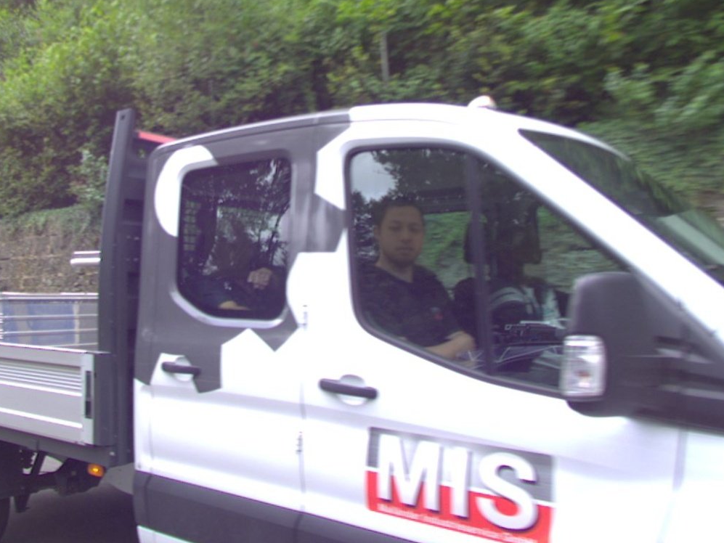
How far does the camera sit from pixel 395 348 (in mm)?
2442

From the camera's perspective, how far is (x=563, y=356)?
2.65 meters

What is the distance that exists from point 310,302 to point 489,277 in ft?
5.59

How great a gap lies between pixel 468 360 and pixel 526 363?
0.22 m

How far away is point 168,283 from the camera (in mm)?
2943

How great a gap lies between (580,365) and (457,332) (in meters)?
0.42

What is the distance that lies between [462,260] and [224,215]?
167 centimetres

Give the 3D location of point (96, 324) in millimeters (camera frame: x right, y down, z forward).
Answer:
(-1219, 240, 3210)

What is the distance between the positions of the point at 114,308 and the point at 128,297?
15 centimetres

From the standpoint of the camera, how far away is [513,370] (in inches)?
95.2

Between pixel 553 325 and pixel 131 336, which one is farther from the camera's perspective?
pixel 553 325

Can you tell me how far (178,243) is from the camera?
9.74 ft

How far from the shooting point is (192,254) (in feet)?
10.1

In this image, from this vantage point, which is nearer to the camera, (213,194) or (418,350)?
(418,350)

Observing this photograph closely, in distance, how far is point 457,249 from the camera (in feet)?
13.8

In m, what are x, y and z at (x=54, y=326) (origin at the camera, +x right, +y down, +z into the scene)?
(-1.47, 0.25, 3.31)

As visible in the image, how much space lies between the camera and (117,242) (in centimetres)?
334

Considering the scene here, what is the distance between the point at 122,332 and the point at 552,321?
2116mm

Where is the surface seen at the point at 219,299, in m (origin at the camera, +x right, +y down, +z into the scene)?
(-0.57, 0.11, 2.87)

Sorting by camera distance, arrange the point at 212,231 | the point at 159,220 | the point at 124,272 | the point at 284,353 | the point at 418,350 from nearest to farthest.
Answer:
the point at 418,350, the point at 212,231, the point at 159,220, the point at 124,272, the point at 284,353

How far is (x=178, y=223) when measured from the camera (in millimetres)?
3049

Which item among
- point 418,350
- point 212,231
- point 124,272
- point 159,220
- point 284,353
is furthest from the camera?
point 284,353
